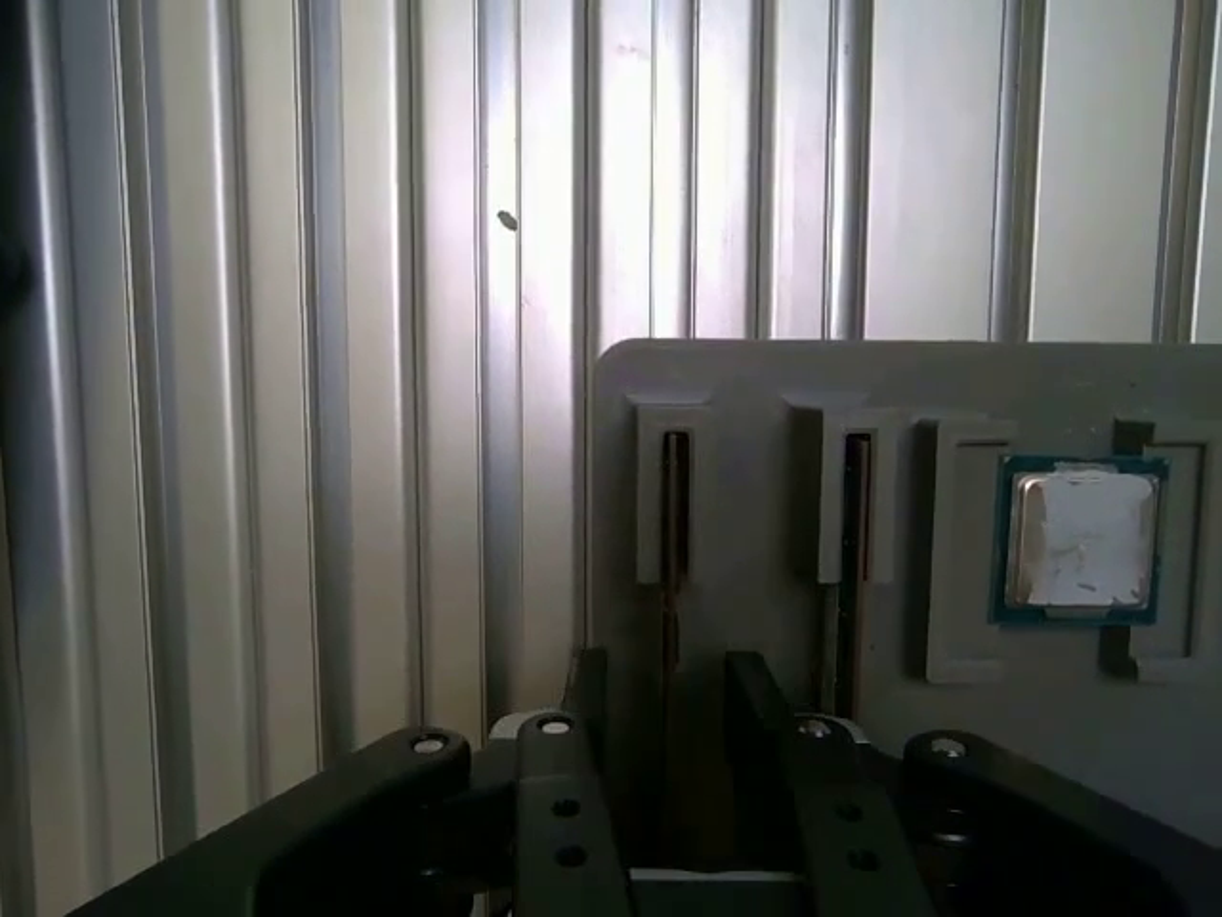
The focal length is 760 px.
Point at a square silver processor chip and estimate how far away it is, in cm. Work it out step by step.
Pixel: (1083, 524)
Edges: (1078, 614), (1086, 465)
Size in pixels = sqrt((1086 - 1078)**2 + (614 - 465)**2) = 149 px
Real size ~ 3.3 cm
Distance = focal length * real size / size in pixels = 760 * 3.3 / 149 = 16.8 cm
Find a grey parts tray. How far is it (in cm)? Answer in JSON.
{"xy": [1110, 705], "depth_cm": 17.6}
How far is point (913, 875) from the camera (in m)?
0.074
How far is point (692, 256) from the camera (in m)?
0.173
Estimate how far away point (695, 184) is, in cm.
17.1
